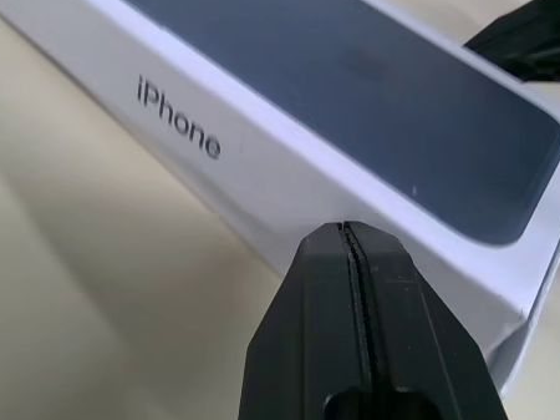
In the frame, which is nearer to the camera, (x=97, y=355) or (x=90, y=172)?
(x=97, y=355)

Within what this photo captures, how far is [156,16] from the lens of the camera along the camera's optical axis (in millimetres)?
118

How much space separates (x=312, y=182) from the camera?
0.102 m

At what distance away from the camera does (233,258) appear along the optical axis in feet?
0.405

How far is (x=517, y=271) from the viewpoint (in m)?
0.095

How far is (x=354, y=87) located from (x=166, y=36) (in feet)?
0.152

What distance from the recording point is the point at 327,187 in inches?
3.94

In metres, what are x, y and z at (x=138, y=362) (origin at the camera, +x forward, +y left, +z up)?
(0.101, 0.029, -0.031)

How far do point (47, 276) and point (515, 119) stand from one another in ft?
0.414

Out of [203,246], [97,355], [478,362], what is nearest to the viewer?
[478,362]

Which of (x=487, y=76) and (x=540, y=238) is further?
(x=487, y=76)

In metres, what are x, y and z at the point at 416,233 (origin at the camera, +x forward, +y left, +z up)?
(0.094, -0.026, -0.005)

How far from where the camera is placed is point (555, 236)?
0.345ft

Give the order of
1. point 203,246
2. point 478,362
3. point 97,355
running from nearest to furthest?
1. point 478,362
2. point 97,355
3. point 203,246

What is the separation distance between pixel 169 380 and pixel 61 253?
36 millimetres

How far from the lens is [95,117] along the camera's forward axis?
0.134m

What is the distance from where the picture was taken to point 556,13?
15.9 centimetres

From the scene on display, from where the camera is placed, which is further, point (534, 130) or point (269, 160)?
point (534, 130)

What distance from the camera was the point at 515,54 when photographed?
0.536ft

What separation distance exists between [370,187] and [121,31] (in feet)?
0.224

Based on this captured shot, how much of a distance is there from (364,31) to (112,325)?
0.106 meters

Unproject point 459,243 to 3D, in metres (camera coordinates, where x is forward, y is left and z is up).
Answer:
(0.095, -0.035, -0.007)

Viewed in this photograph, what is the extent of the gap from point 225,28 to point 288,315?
0.081m
